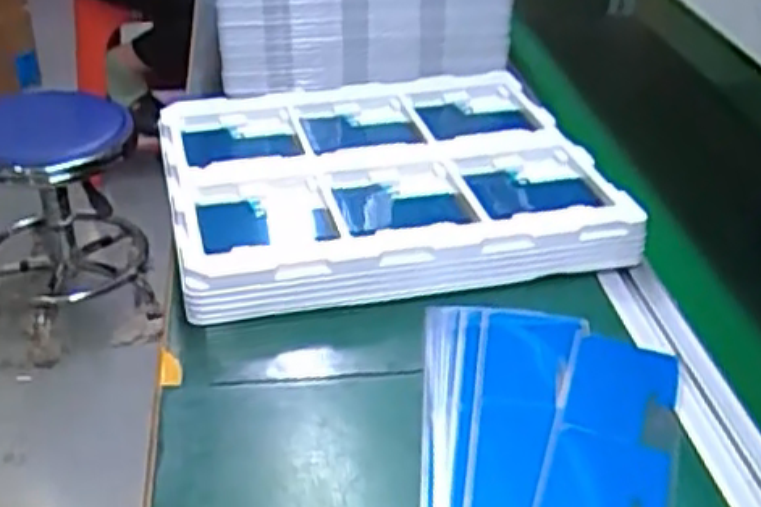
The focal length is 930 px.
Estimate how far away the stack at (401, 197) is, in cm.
72.9
